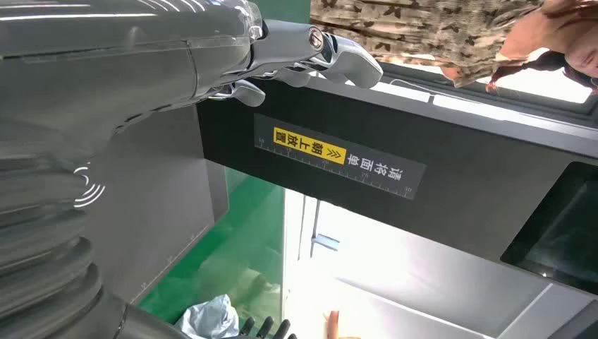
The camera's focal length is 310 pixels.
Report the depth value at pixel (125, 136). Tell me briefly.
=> Estimated at 12 inches.
